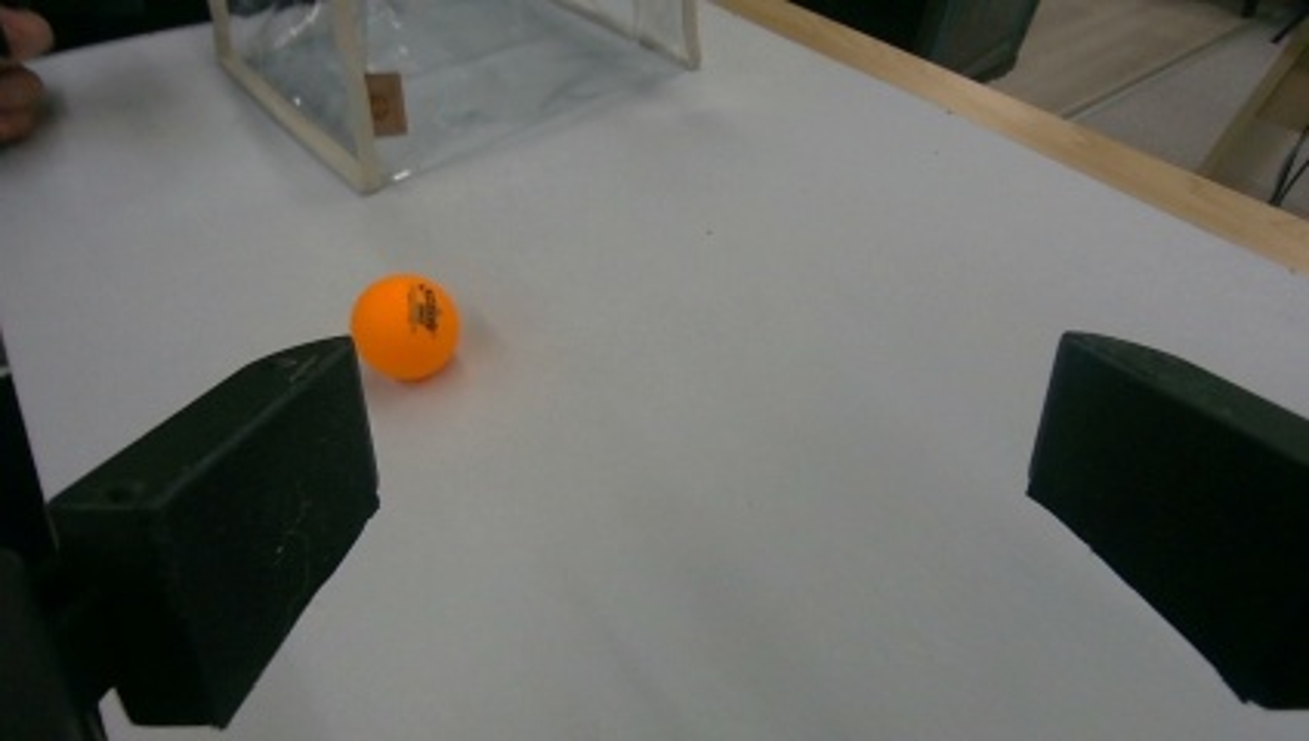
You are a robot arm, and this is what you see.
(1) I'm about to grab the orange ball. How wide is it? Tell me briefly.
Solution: The orange ball: about 4 centimetres.
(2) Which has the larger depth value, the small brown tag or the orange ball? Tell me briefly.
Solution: the small brown tag
